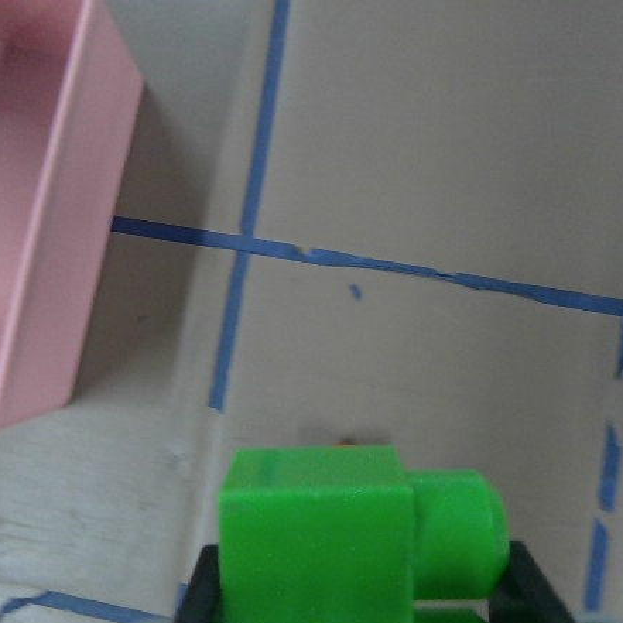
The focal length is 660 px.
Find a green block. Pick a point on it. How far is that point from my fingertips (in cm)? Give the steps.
Where the fingertips would meet: pixel (361, 577), depth ≈ 16.0 cm
Green block: pixel (332, 536), depth ≈ 12.9 cm
Ahead = object depth − fingertip depth = 12.9 − 16.0 = -3.1 cm
Right of the fingertips ≈ -0.8 cm
Down from the fingertips ≈ -2.0 cm
Distance = √(ahead² + right² + down²) = √((-3.1)² + (-0.8)² + (-2.0)²) = 3.8 cm
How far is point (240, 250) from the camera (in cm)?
40.6
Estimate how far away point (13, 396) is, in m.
0.323
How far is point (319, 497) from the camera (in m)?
0.128
